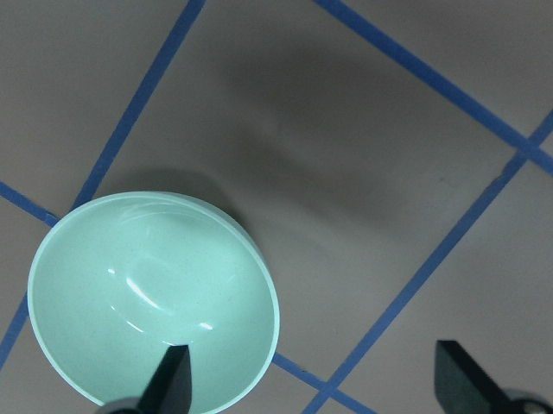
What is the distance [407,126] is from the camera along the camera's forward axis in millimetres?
266

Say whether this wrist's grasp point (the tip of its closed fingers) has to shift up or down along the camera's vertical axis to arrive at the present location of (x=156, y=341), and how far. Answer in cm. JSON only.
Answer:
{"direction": "down", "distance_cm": 3.8}

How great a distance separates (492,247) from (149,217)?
9.48 inches

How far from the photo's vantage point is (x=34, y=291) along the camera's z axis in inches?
9.05

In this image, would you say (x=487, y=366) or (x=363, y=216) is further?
(x=487, y=366)

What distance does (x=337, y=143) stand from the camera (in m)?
0.271

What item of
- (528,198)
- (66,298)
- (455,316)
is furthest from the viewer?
(455,316)

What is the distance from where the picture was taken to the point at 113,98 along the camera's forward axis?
0.270m

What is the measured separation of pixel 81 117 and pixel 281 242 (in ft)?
0.534

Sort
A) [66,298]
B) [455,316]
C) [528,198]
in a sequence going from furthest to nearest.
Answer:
1. [455,316]
2. [528,198]
3. [66,298]

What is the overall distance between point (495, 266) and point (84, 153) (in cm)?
30.1

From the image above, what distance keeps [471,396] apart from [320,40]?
0.217 meters

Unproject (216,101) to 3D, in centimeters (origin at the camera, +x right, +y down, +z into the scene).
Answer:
(-4.2, -7.2, 26.8)

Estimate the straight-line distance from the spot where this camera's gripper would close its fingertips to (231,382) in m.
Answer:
0.117

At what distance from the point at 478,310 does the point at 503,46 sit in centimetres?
18.2

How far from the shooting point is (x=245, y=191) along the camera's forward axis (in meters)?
0.282

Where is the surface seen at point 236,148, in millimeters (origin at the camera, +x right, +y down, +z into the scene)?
(-29, -41, 275)

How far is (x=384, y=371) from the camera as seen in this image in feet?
1.012

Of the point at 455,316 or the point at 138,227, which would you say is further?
the point at 455,316

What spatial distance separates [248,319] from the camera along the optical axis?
27.5cm

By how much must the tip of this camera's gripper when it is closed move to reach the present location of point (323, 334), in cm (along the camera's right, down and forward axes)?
(2.2, 3.8, 14.5)

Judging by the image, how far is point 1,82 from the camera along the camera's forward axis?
0.887 ft

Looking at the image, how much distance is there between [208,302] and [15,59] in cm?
21.1

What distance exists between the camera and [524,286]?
288 millimetres

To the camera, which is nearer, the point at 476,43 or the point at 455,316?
the point at 476,43

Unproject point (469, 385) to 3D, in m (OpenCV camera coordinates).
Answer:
(0.056, 0.052, 0.118)

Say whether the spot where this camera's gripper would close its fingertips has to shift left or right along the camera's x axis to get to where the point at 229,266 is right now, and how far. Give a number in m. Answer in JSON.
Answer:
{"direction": "left", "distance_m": 0.047}
